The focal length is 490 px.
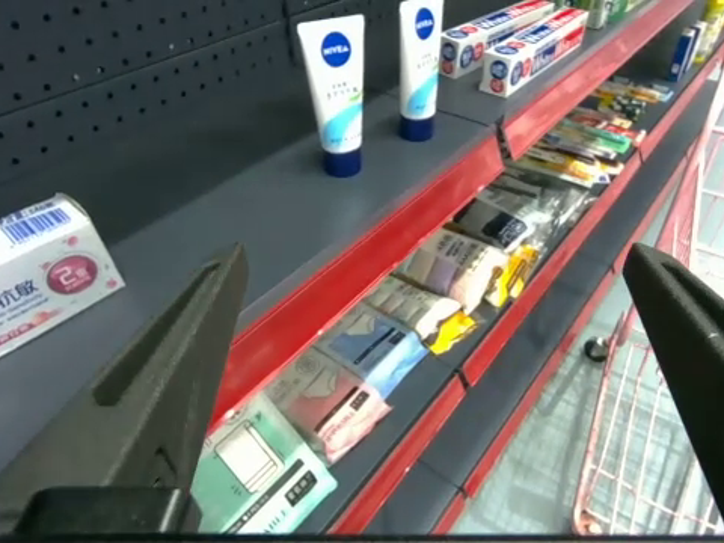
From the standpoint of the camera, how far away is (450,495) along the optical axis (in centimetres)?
102.3

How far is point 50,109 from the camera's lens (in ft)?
1.610

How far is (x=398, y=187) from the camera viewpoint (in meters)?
0.415

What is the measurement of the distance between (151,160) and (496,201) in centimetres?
62.6

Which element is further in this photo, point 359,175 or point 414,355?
point 414,355

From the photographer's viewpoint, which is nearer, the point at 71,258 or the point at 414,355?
the point at 71,258

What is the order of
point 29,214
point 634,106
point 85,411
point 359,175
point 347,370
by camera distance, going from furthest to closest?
point 634,106, point 347,370, point 359,175, point 29,214, point 85,411

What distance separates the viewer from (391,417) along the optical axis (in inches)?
28.55

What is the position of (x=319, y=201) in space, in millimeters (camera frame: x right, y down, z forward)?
(-34, -57, 411)

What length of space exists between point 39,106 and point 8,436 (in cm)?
33.7

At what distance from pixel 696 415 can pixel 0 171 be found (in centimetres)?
56.4

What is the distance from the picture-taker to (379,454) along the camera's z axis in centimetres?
68.8

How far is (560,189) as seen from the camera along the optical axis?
1024mm

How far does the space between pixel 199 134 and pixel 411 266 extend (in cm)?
47.5

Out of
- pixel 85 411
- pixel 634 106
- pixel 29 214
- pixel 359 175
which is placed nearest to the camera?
pixel 85 411

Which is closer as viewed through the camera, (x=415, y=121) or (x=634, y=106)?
(x=415, y=121)

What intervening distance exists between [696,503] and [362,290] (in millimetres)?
1169

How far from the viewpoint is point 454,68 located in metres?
0.573

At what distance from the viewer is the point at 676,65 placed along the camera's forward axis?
143.9cm

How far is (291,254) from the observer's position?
0.361 meters

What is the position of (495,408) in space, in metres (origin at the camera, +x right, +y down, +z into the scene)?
(0.318, 0.324, 1.155)

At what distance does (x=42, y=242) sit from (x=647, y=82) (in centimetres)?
169.3

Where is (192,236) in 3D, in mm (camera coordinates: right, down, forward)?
(-129, -27, 392)
